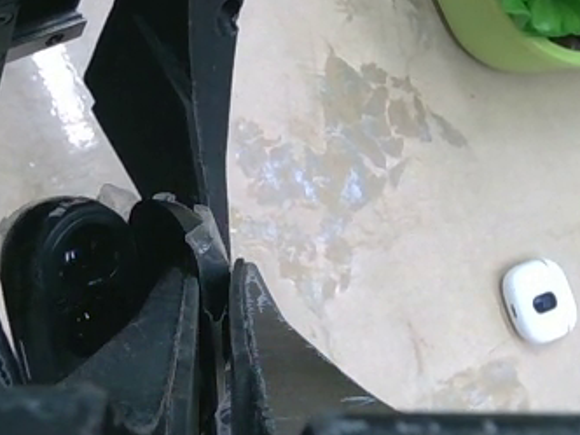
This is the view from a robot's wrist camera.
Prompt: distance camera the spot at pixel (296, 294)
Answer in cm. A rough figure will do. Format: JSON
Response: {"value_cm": 43}

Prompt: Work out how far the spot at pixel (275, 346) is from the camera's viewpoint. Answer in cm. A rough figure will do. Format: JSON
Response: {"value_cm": 9}

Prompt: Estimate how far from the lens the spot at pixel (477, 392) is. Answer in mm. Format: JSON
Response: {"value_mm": 465}

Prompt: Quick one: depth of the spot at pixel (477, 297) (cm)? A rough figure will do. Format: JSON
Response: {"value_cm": 48}

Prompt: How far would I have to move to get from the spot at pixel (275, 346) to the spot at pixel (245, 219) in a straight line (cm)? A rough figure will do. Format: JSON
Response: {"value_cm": 33}

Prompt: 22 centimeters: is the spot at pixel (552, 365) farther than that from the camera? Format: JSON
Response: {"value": true}

